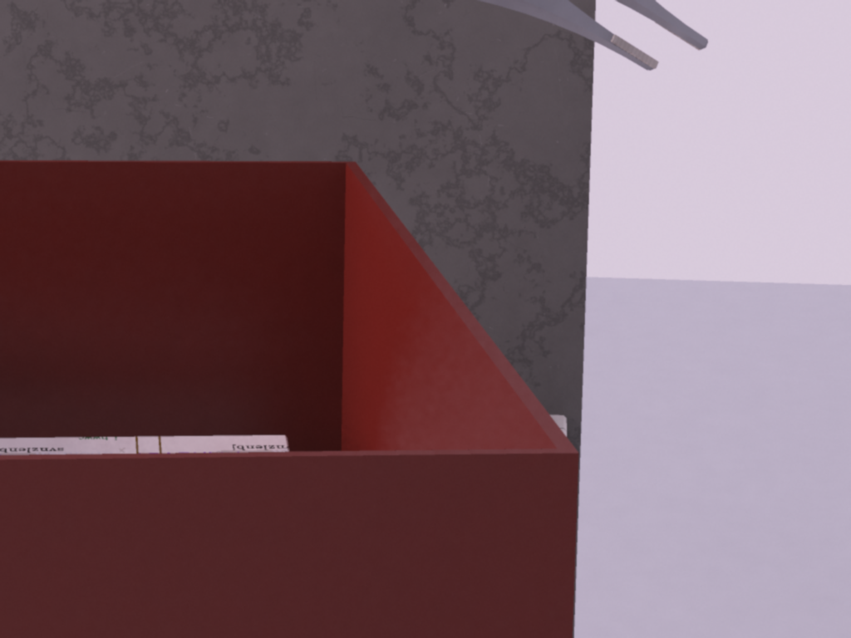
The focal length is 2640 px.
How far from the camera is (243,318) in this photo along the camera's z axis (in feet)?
4.394

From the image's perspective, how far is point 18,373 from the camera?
4.362 ft

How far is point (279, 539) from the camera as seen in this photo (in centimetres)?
74.7

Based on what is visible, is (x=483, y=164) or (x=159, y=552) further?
(x=483, y=164)

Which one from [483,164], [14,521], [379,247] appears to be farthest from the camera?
[483,164]

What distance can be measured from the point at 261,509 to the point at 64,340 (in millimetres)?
602

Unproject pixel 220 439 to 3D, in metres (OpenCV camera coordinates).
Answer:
(-0.099, 0.058, 1.270)

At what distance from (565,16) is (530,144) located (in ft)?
0.934

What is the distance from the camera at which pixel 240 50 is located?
5.636 feet

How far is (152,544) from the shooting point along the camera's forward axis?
0.742 meters

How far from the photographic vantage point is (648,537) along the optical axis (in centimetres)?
365.5

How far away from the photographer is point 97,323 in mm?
1330

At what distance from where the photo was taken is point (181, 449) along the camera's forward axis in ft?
4.128

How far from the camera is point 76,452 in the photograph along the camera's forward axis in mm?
1250

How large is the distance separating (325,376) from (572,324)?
41.9 centimetres

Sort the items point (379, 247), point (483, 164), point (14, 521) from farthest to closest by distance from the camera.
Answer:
point (483, 164) > point (379, 247) > point (14, 521)

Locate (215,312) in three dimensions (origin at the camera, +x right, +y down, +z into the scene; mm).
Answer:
(-106, -3, 1337)

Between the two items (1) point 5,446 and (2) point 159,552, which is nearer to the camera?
(2) point 159,552

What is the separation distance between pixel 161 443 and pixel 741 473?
2.826 m

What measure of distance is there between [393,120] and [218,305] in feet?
1.356

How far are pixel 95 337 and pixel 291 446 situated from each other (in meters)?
0.115

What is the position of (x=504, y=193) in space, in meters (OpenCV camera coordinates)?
(0.051, -0.082, 1.727)
